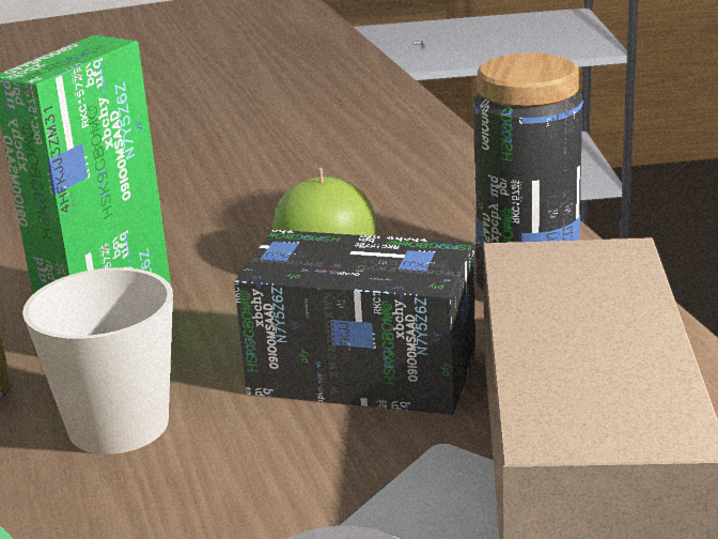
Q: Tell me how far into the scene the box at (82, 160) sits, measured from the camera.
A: 77.1 cm
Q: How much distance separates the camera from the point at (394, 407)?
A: 74.5 cm
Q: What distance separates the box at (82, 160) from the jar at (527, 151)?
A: 26.4 cm
